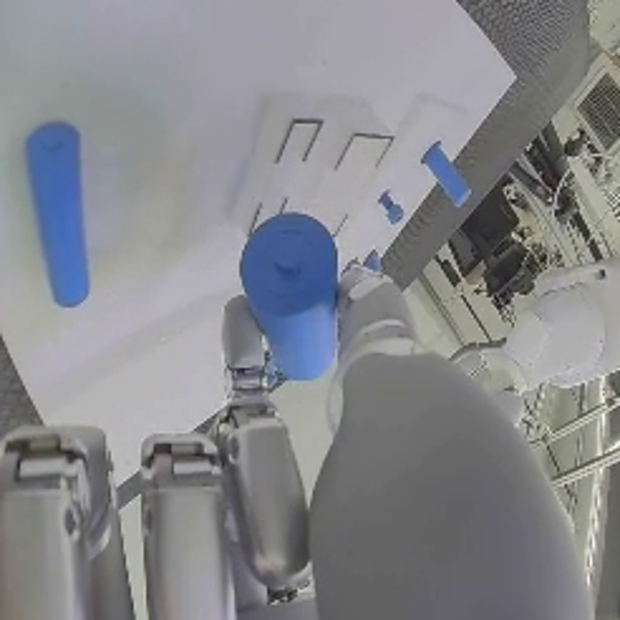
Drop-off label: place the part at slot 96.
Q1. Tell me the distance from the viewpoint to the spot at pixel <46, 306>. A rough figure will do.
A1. 0.11 m

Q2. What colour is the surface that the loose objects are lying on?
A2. The surface is white.

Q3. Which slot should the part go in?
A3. Slot 96

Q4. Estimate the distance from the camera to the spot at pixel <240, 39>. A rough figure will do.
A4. 0.10 m

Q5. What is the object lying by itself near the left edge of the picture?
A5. It is a long blue cylindrical rod.

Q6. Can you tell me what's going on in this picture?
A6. A metallic robot hand is holding a blue cylinder above a white surface where other blue pieces are lying, with equipment in the background.

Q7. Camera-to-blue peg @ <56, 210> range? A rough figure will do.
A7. 0.08 m

